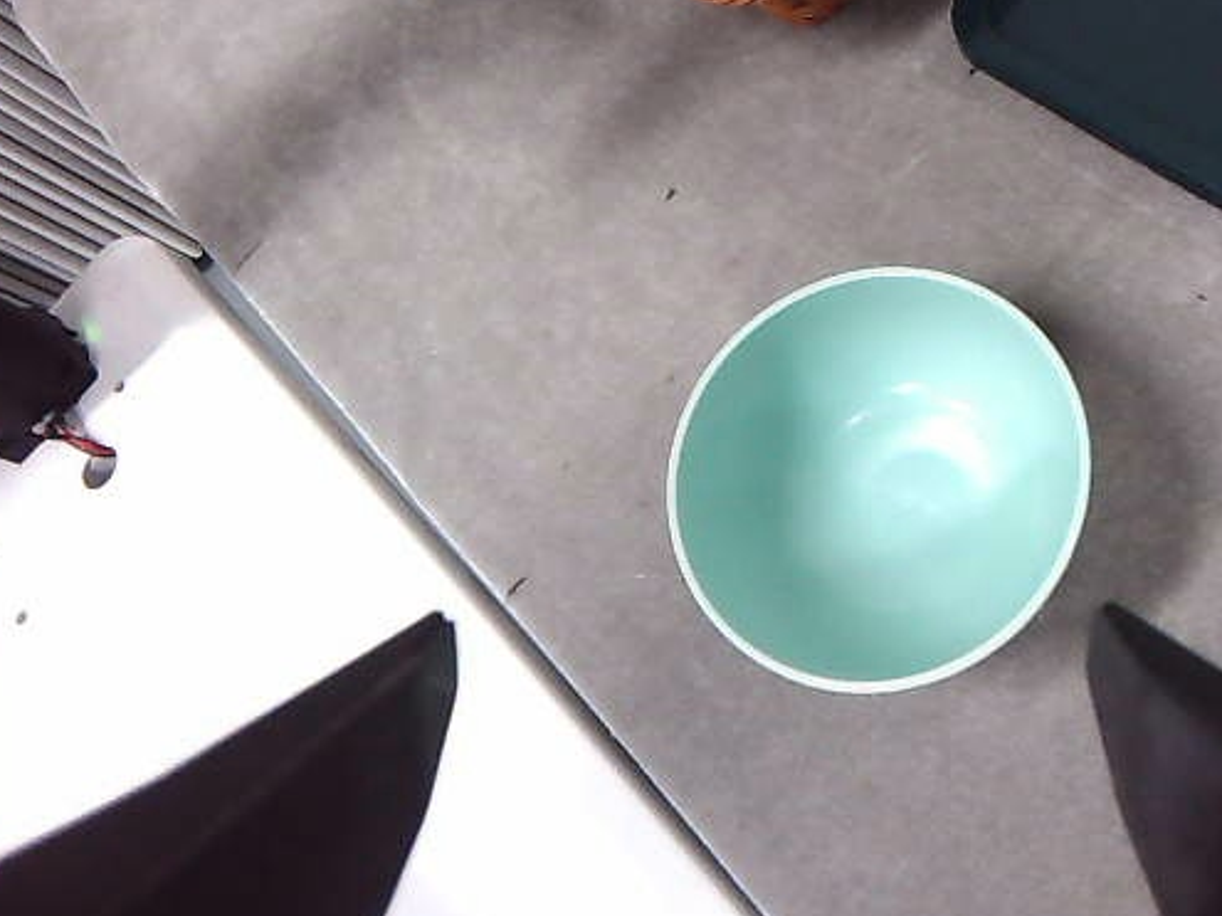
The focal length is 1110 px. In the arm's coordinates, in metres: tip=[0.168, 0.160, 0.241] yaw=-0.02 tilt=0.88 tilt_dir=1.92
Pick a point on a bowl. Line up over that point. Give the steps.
Bowl: at (880, 477)
Where the gripper would land: (1080, 798)
Error right in the image ≈ -0.051 m
Error up in the image ≈ 0.096 m
Image right, in the arm's axes = (cos(yaw), sin(yaw)) = (cos(-0.02), sin(-0.02)) = (1.000, -0.020)
Image up, in the arm's axes = (-sin(yaw), cos(yaw)) = (0.020, 1.000)
Move = error right * image right + error up * image up = -0.051 * (1.000, -0.020) + 0.096 * (0.020, 1.000) = (-0.049, 0.097) m
New position = tip + move = (0.168, 0.160) + (-0.049, 0.097) = (0.119, 0.257) m
Length of the move = sqrt((-0.049)^2 + 0.097^2) = 0.109 m
Lined up before the move (within 0.02 m)? 0.109 >= 0.02, so no
